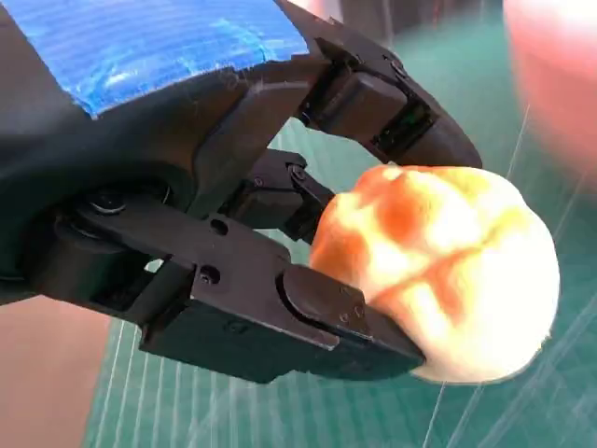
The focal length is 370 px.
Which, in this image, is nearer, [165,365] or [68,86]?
[68,86]

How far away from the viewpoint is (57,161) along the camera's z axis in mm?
51

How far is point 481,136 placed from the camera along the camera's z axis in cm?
23.8

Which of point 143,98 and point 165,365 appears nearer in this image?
point 143,98

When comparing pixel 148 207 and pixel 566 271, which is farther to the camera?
pixel 566 271

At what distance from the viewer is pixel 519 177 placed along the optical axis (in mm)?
206

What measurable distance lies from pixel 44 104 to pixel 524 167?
23.1 cm

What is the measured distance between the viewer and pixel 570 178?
194 millimetres

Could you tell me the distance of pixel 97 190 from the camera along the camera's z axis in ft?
0.197

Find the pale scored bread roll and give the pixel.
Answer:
[437, 271]

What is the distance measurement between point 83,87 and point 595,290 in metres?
0.193

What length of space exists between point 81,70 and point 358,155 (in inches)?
8.89

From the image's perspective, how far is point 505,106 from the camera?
250 millimetres

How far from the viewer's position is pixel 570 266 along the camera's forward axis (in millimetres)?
164

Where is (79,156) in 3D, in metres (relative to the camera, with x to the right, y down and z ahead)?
(-0.032, -0.010, 0.053)

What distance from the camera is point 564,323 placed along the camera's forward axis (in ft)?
0.491

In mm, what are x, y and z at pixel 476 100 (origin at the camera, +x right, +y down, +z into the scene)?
(131, -92, 266)
